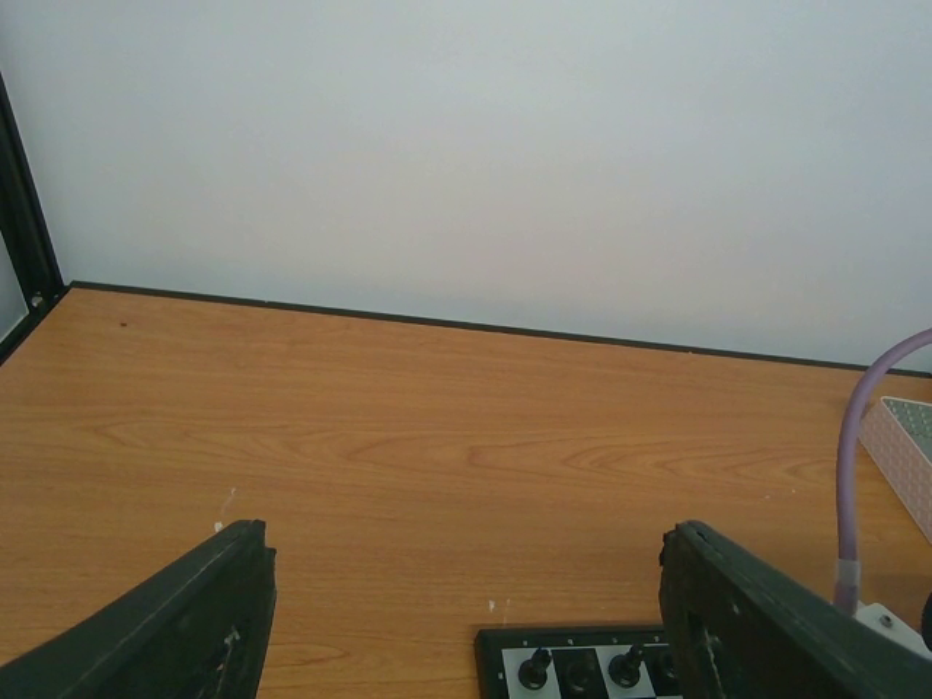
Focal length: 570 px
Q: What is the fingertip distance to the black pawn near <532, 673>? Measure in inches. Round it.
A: about 12 in
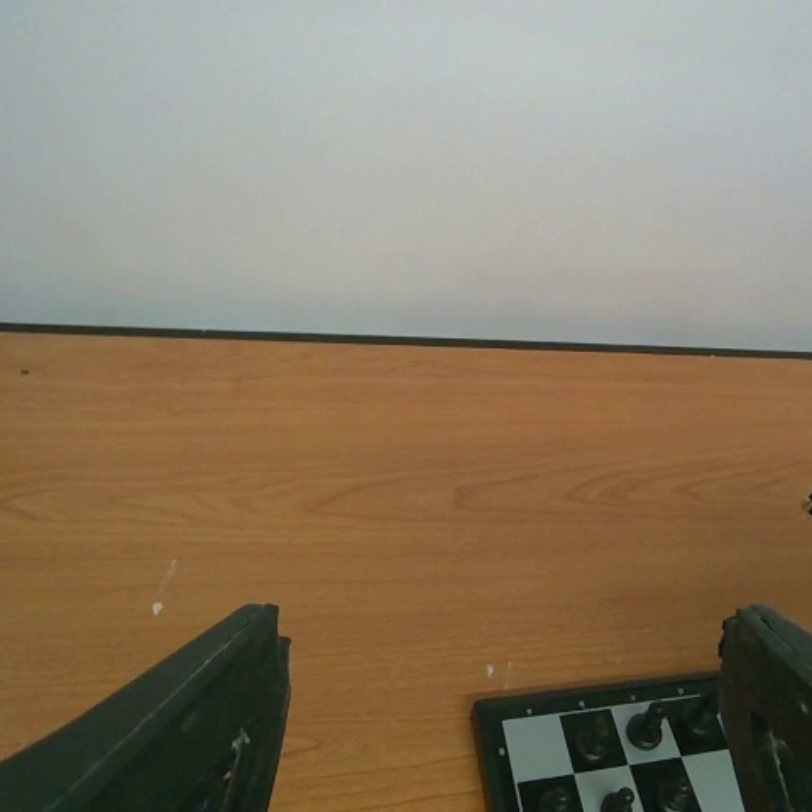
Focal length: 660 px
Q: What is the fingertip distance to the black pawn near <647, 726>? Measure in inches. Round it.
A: about 12 in
